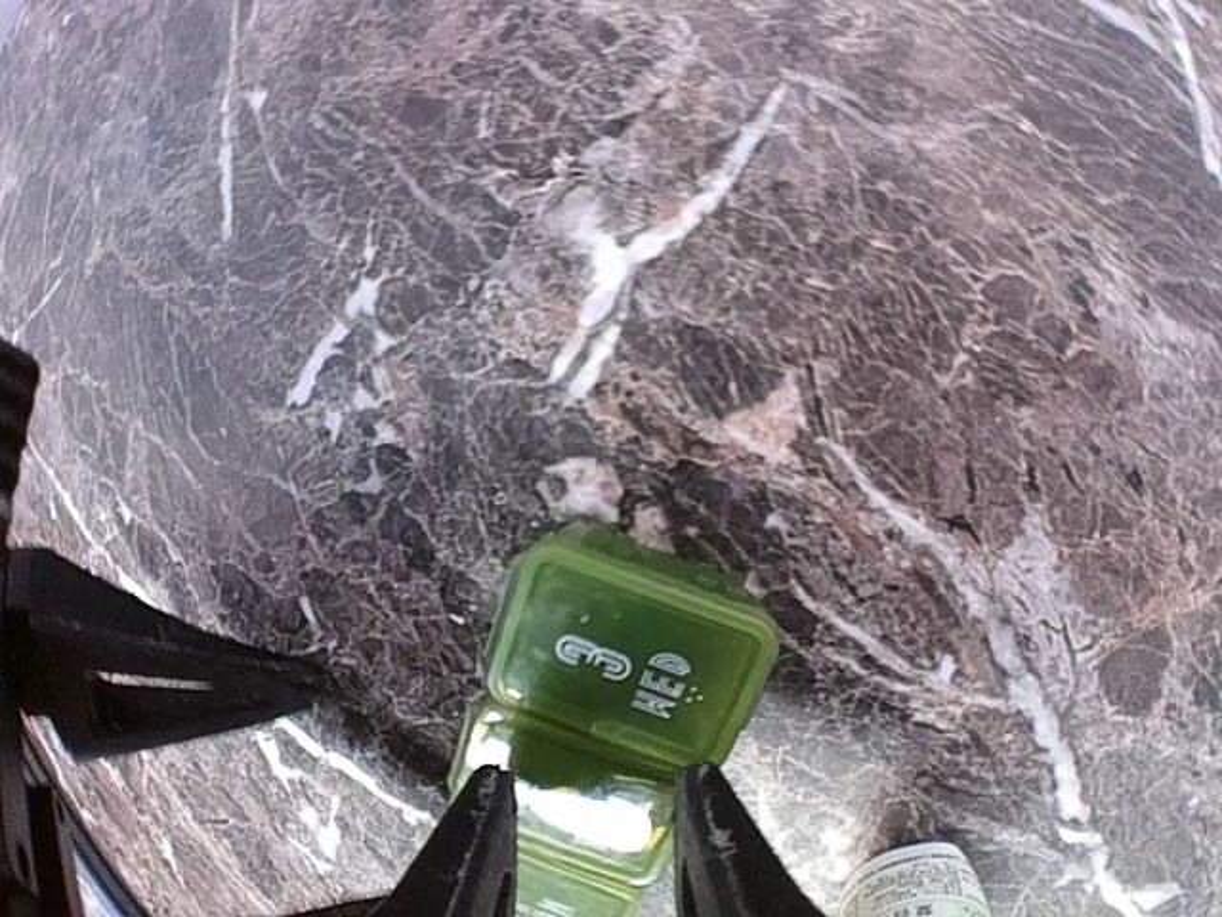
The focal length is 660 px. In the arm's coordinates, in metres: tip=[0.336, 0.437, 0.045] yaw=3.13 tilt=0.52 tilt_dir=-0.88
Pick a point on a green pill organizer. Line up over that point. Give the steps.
Green pill organizer: pixel (631, 650)
Where the gripper would land: (600, 786)
Error right in the picture ≈ 0.005 m
Error up in the picture ≈ 0.024 m
Picture right, in the arm's axes = (cos(yaw), sin(yaw)) = (cos(3.13), sin(3.13)) = (-1.000, 0.012)
Picture up, in the arm's axes = (-sin(yaw), cos(yaw)) = (-0.012, -1.000)
Move = error right * picture right + error up * picture up = 0.005 * (-1.000, 0.012) + 0.024 * (-0.012, -1.000) = (-0.005, -0.024) m
New position = tip + move = (0.336, 0.437) + (-0.005, -0.024) = (0.331, 0.413) m
Length of the move = sqrt((-0.005)^2 + (-0.024)^2) = 0.025 m
Lined up before the move (within 0.02 m)? 0.025 >= 0.02, so no
